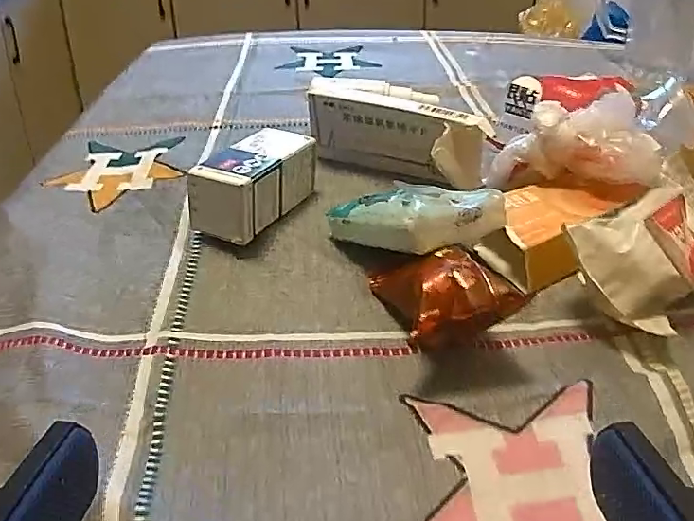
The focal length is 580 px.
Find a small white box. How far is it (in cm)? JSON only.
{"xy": [251, 191], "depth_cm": 28.0}
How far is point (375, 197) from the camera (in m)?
0.272
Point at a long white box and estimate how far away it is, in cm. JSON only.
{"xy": [388, 125], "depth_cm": 33.8}
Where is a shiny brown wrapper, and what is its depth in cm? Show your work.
Pixel: (450, 296)
Endpoints: (435, 252), (465, 342)
Span in pixels = √((465 - 435)² + (342 - 252)²) = 95 px
Actual span ≈ 3.8 cm
Depth = focal length × actual span / span in pixels = 580 × 3.8 / 95 = 23.2 cm
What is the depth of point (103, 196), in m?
0.341
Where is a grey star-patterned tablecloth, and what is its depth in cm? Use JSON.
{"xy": [275, 480], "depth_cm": 18.6}
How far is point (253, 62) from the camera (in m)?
0.560
